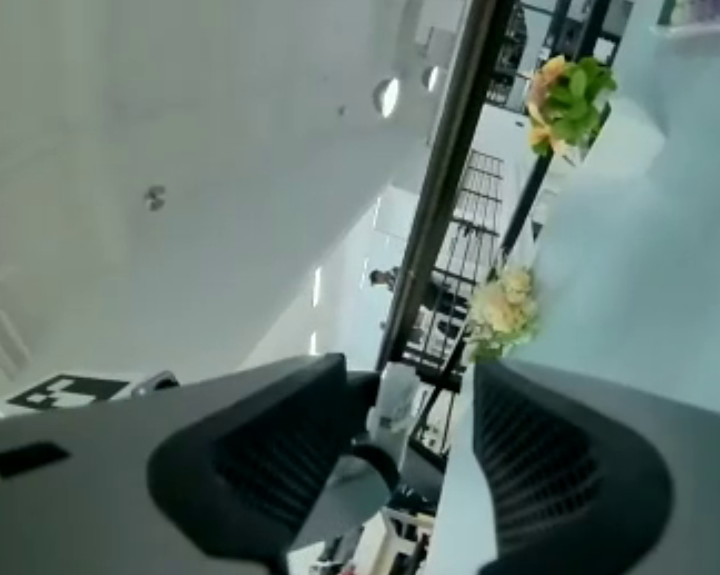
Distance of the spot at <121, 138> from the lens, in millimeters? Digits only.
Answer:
2238
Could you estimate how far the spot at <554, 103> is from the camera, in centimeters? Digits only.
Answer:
23.9
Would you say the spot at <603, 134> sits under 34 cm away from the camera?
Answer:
yes
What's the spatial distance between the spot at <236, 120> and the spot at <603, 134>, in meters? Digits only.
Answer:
3.511
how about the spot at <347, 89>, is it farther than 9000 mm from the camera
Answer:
no
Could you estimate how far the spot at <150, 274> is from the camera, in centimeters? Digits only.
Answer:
278.6
